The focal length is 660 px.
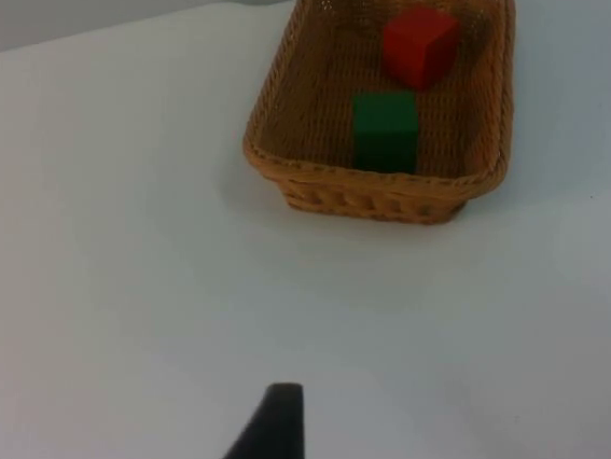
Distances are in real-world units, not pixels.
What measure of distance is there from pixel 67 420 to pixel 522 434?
0.284 metres

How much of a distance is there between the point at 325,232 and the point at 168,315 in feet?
0.446

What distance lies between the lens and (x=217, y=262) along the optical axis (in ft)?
1.646

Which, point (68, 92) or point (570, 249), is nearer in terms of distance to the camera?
point (570, 249)

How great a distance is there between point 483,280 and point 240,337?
181 millimetres

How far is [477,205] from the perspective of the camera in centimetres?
53.1

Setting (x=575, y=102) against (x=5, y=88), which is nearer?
(x=575, y=102)

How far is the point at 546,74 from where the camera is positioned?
0.639 metres

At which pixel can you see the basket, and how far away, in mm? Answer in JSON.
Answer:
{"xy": [294, 181], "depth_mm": 477}

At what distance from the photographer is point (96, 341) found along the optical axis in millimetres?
460

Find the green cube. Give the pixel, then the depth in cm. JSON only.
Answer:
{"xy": [385, 131], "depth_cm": 49.6}

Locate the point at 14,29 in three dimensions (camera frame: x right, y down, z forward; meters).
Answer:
(-0.291, -0.200, 0.680)

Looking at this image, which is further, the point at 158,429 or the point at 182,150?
the point at 182,150

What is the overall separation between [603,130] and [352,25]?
261 millimetres

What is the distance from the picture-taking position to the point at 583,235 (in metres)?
0.506

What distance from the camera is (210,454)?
40.4cm

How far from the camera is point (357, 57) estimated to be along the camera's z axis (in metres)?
0.648

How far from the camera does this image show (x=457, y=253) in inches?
19.63

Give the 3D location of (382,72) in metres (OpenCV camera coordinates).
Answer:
(0.073, -0.149, 0.631)

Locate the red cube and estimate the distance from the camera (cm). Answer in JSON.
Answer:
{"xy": [417, 45], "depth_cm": 57.7}
